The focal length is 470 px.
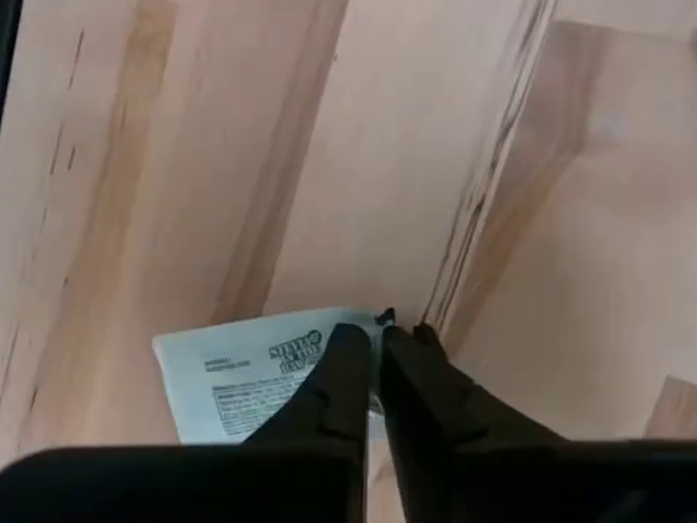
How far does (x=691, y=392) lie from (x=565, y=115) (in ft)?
0.170

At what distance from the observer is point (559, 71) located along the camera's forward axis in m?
0.080

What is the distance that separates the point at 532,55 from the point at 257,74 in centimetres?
5.0

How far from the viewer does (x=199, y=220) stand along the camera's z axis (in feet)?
0.315

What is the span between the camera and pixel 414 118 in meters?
0.085

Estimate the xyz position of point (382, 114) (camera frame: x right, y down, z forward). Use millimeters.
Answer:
(6, -27, 86)

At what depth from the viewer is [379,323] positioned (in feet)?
0.304

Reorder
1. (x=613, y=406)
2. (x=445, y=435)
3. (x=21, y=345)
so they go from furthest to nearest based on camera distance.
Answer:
(x=21, y=345)
(x=613, y=406)
(x=445, y=435)

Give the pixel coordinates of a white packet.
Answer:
[249, 381]

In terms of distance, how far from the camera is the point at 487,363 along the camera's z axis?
87mm

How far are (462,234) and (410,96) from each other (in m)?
0.027

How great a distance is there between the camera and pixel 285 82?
89mm

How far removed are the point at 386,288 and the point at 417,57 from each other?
42mm

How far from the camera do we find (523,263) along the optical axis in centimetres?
8.4

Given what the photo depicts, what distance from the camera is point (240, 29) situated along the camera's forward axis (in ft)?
0.295

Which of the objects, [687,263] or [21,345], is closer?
[687,263]

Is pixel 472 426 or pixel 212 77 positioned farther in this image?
pixel 212 77

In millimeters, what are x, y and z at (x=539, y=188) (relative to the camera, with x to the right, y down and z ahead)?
(33, -13, 83)
